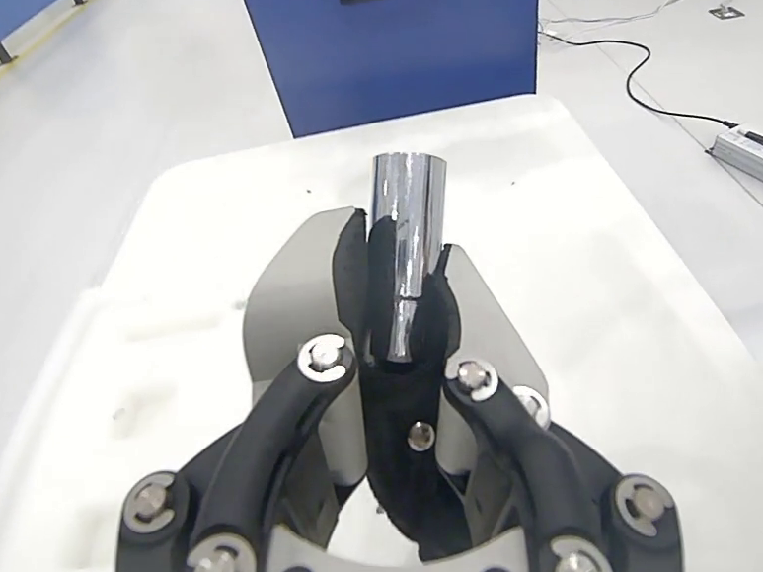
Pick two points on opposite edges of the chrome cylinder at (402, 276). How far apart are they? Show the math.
Physical size ~ 5.2 cm
Edge pixels: (398, 362), (410, 153)
Size in pixels = sqrt((410 - 398)**2 + (362 - 153)**2) = 209 px
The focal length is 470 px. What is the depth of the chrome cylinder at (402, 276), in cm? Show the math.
Depth = focal length * physical size / size in pixels = 470 * 5.2 / 209 = 11.7 cm
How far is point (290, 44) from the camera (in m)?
0.683
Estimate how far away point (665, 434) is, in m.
0.319
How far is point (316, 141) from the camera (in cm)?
67.8
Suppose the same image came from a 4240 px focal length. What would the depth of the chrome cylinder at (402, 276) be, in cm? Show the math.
Depth = focal length * physical size / size in pixels = 4240 * 5.2 / 209 = 105.5 cm
